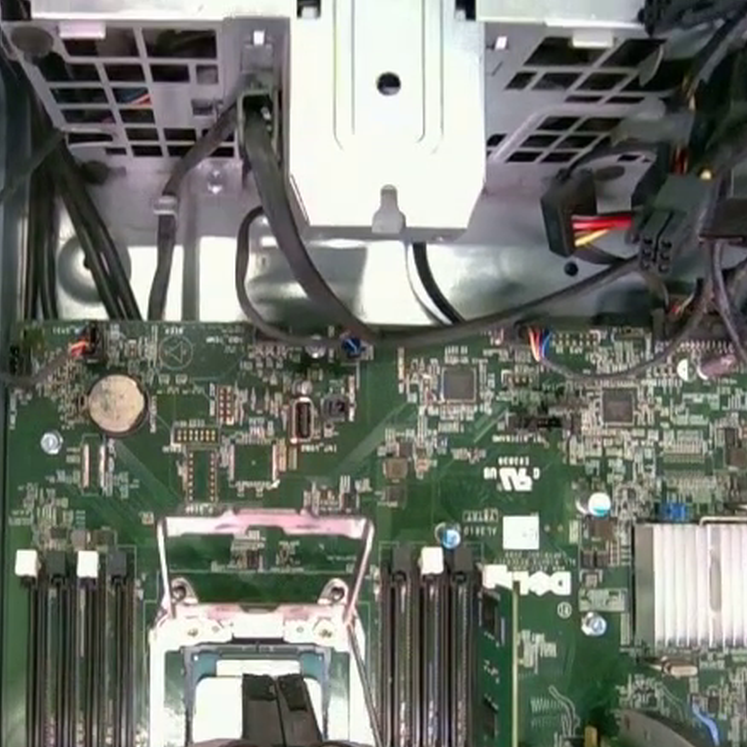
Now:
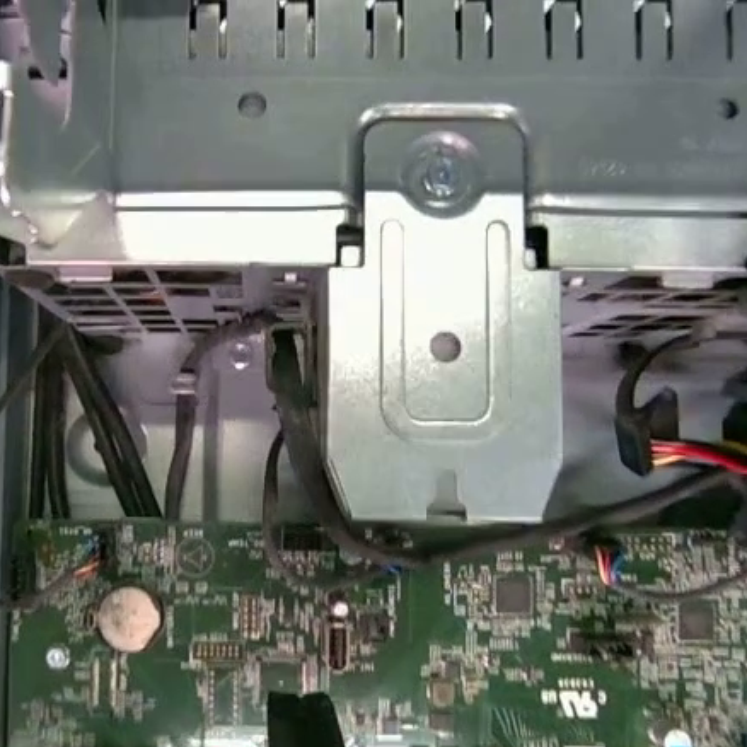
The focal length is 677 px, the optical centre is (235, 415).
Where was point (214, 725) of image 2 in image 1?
[193, 501]
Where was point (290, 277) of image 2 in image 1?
[259, 37]
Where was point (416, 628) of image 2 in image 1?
[374, 413]
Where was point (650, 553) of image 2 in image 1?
[578, 348]
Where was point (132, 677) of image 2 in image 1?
[119, 460]
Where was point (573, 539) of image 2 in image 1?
[510, 329]
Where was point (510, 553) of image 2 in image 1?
[456, 348]
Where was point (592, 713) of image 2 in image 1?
[527, 487]
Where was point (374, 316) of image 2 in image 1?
[328, 57]
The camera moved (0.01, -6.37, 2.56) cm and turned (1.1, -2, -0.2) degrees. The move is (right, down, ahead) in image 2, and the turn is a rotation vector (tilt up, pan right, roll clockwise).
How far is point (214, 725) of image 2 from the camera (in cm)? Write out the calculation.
In image 1: (193, 501)
Lens distortion: small
Without the rotation = (193, 501) rotated by (-1.1, 2, 0.2) degrees = (216, 514)
Parallax in y = 514 − 725 = -211 px
Pixels from centre = 514 − 415 = 99 px
Depth = (focal length × move down − pixels from centre × move ahead) / parallax = (677 × (-6.37) − 99 × 2.56) / (-211) = (-4312.49 − 253.44) / (-211) = -4565.93 / (-211) = 21.6 cm
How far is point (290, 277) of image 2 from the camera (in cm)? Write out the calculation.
In image 1: (259, 37)
Lens distortion: small
Without the rotation = (259, 37) rotated by (-1.1, 2, 0.2) degrees = (284, 53)
Parallax in y = 53 − 277 = -224 px
Pixels from centre = 53 − 415 = -362 px
Depth = (focal length × move down − pixels from centre × move ahead) / parallax = (677 × (-6.37) − (-362) × 2.56) / (-224) = (-4312.49 − (-926.72)) / (-224) = -3385.77 / (-224) = 15.1 cm
